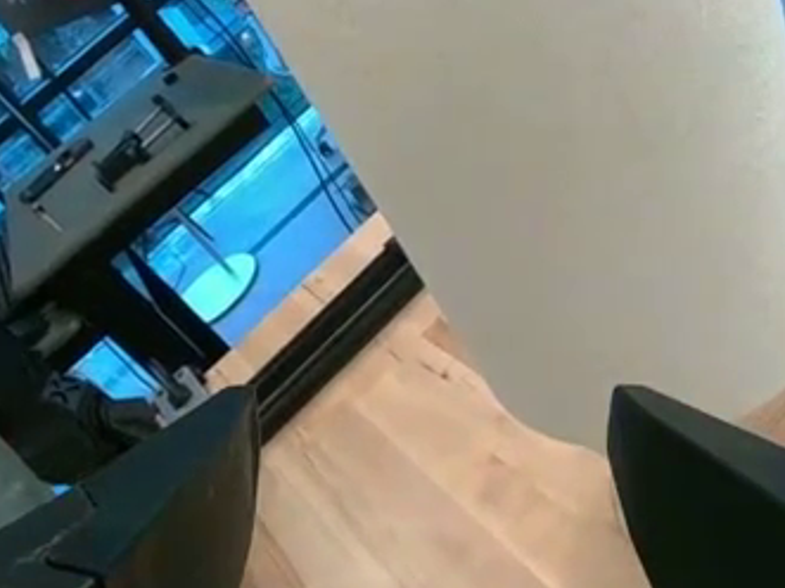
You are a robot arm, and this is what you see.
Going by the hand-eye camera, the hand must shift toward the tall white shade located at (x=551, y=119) up.
